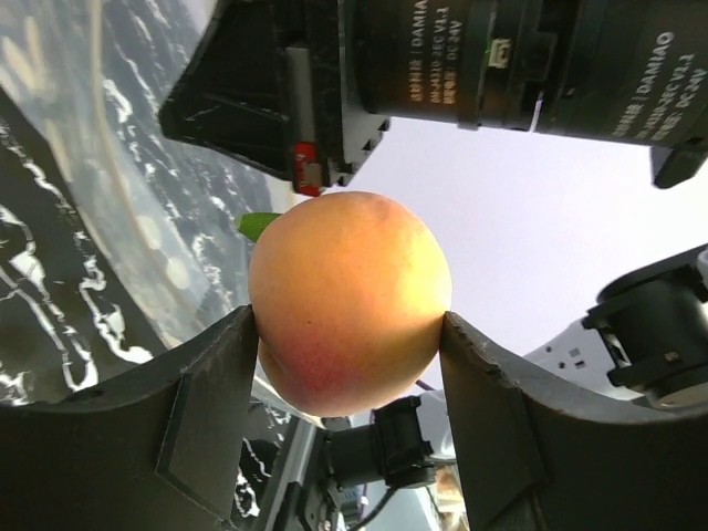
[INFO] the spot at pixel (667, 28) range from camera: 0.099 meters
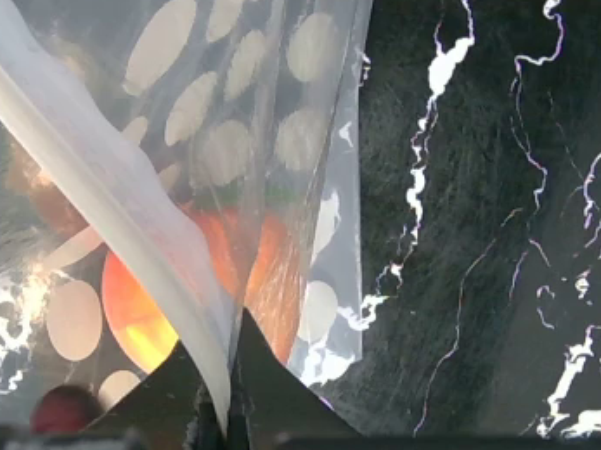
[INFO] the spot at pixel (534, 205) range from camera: 0.328 meters
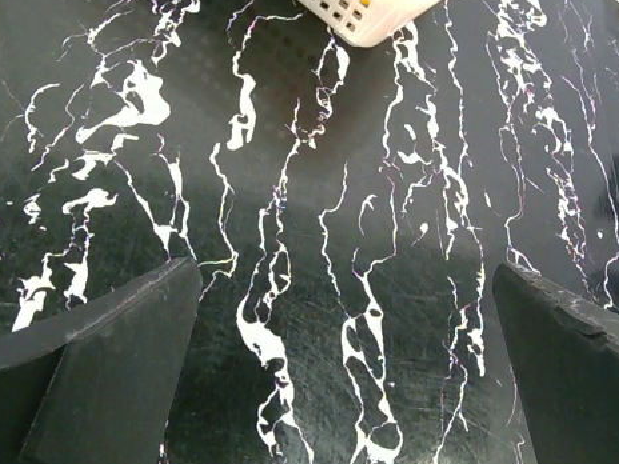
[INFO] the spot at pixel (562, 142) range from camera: 0.390 meters
